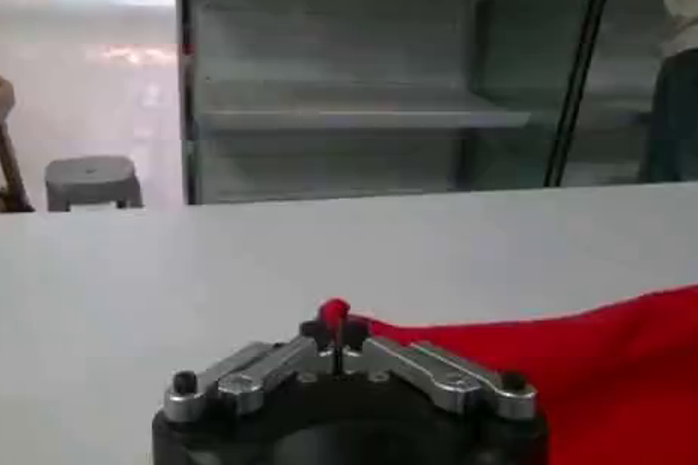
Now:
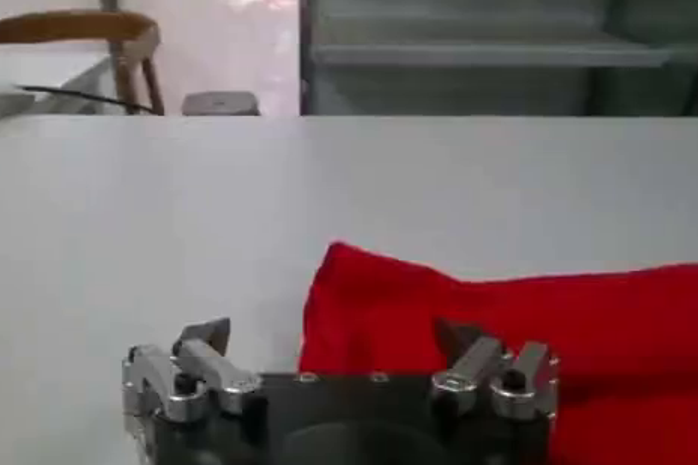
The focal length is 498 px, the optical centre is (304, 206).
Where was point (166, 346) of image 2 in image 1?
out of view
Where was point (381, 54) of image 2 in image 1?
[270, 118]
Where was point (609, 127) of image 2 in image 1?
[536, 201]
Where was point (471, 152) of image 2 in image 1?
[418, 243]
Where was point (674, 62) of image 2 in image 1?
[534, 122]
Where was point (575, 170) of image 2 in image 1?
[532, 259]
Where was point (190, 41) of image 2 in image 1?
[50, 101]
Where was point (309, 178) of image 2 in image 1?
[241, 299]
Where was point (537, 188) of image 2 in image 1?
[507, 288]
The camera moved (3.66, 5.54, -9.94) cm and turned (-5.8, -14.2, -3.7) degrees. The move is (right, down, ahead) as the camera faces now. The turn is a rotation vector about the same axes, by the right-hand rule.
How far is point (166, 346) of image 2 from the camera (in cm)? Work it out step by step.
Match in image 1: out of view, so can't triangulate
Estimated depth ≈ 26.8 cm
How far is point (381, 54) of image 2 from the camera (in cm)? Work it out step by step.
Match in image 1: (270, 118)
Lens distortion: small
Corrected for the turn = (270, 118) rotated by (5.8, 14.2, 3.7) degrees = (403, 65)
Disparity in x = 403 − 381 = 22 px
Pixels from centre = 403 − 304 = 99 px
Depth = (focal length × move right − pixels from centre × move ahead) / disparity = (498 × 3.66 − 99 × (-9.94)) / 22 = (1822.68 − (-984.06)) / 22 = 2806.74 / 22 = 127.6 cm
